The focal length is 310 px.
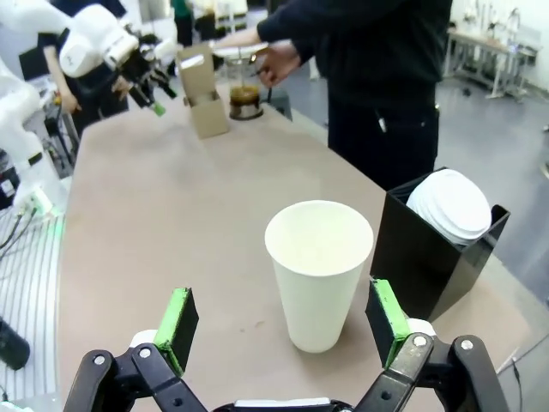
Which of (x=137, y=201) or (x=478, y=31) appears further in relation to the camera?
(x=478, y=31)

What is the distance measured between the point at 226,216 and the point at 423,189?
0.33 m

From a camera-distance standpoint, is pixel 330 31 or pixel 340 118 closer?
pixel 330 31

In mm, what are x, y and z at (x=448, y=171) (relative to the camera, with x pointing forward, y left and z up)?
(306, -191, 46)

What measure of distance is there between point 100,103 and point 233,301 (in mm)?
1664

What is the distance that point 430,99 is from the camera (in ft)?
2.03

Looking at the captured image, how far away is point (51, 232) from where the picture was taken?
0.76 meters

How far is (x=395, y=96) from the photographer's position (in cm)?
61.7

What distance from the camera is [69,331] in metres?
0.36

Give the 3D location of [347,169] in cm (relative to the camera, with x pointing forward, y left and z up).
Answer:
(61.6, -14.8, 8.7)

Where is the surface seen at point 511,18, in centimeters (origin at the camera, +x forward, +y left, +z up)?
(315.0, -375.0, 307.4)

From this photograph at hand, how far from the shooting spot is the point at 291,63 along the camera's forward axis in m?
0.81

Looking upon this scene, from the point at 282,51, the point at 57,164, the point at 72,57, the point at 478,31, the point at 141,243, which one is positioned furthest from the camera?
the point at 478,31

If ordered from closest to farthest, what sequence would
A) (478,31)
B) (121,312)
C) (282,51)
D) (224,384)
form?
(224,384) → (121,312) → (282,51) → (478,31)

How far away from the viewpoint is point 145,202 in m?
0.59

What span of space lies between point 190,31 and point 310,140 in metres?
4.25

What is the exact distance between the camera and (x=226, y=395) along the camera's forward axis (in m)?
0.30

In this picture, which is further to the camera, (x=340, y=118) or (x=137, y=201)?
(x=340, y=118)

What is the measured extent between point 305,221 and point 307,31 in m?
0.49

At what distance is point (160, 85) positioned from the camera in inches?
28.58

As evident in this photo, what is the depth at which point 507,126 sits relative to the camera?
109.15 inches

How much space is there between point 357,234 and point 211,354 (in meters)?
0.22

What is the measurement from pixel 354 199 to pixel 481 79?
493.2 cm
